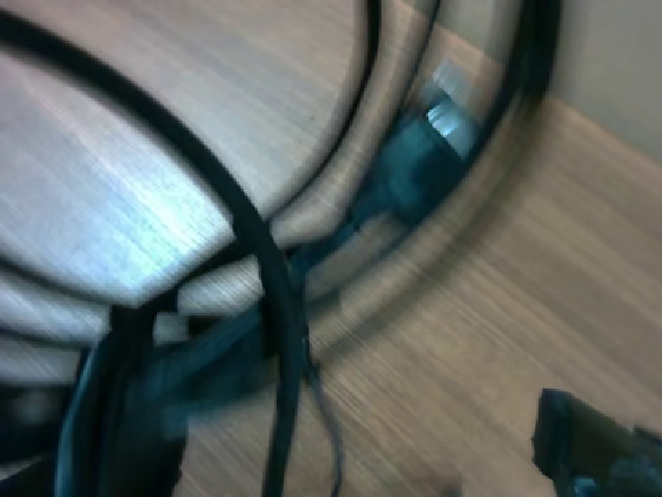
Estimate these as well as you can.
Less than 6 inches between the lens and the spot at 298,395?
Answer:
No
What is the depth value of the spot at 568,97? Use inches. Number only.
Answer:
17.1
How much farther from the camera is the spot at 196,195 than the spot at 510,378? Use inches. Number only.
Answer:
1.9
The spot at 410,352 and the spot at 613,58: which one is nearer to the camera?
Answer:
spot at 410,352
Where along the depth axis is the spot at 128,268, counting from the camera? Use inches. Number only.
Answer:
11.5
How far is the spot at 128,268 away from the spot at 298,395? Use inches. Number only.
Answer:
5.3
